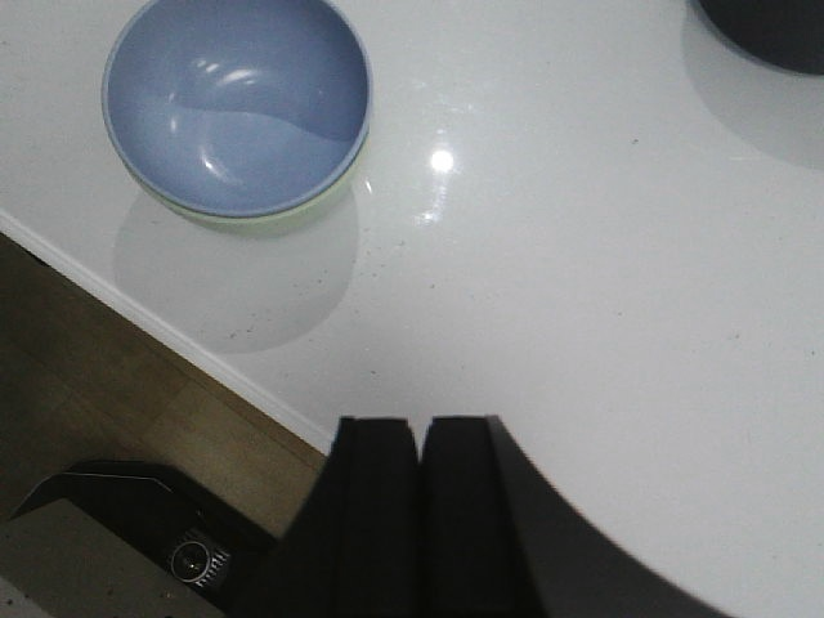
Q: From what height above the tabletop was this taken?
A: 34.2 cm
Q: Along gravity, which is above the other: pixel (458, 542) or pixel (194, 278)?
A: pixel (458, 542)
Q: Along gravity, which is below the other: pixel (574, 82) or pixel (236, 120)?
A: pixel (574, 82)
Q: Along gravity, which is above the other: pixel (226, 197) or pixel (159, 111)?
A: pixel (159, 111)
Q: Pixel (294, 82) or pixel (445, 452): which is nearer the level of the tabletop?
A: pixel (294, 82)
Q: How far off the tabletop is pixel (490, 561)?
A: 25.6 cm
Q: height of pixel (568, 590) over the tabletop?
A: 26.7 cm
